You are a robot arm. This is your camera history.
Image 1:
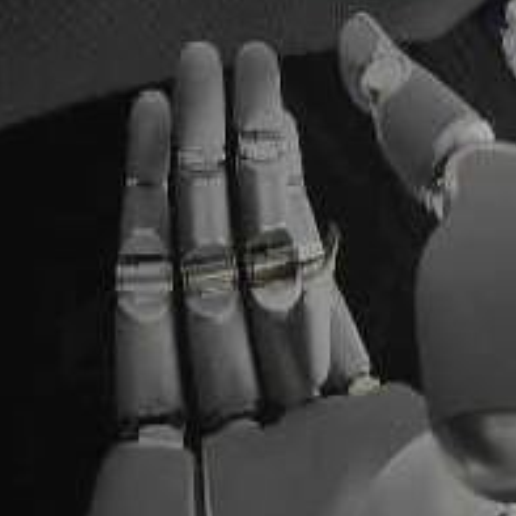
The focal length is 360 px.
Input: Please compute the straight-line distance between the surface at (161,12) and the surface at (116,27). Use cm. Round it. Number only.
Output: 3
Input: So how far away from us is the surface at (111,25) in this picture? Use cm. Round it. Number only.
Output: 22
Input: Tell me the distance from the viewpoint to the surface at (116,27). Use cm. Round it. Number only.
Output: 23
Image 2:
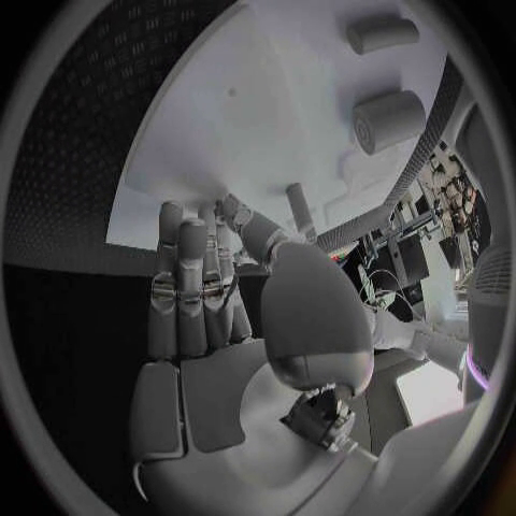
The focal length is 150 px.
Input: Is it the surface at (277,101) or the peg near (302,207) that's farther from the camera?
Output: peg near (302,207)
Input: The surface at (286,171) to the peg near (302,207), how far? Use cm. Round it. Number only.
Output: 3
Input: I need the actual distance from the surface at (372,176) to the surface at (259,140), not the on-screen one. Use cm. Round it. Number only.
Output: 18
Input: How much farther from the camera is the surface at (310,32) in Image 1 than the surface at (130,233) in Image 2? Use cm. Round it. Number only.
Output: 24
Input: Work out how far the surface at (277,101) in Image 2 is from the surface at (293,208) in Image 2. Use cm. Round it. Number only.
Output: 8
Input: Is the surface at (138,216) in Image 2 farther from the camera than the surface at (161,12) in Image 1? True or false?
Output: False
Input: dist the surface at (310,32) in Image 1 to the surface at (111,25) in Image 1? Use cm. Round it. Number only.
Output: 24
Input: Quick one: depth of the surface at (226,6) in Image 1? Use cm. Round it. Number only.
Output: 26
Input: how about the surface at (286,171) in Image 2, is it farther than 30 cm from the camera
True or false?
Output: False
